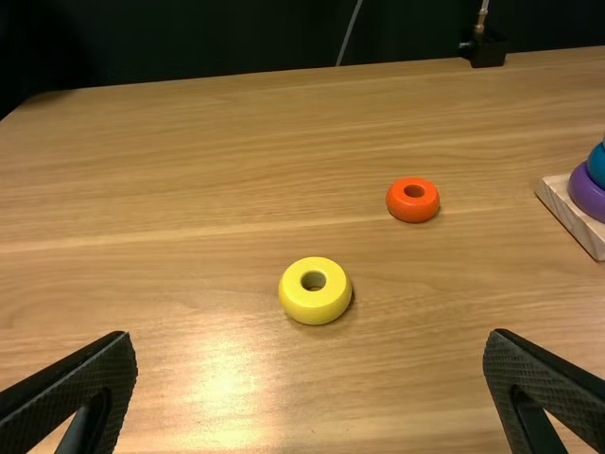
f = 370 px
1. Work out whether pixel (120, 246) or pixel (292, 399) is the more distant one.
Pixel (120, 246) is more distant.
2. Find out if pixel (261, 134) is farther than 99 centimetres from the camera
No
3. Which lies at a shorter distance from the camera: pixel (205, 57) or pixel (309, 118)?
Pixel (309, 118), I think.
4. what is distance of pixel (333, 248) to the camera
In centimetres, please. Round it.
Roughly 29 centimetres.
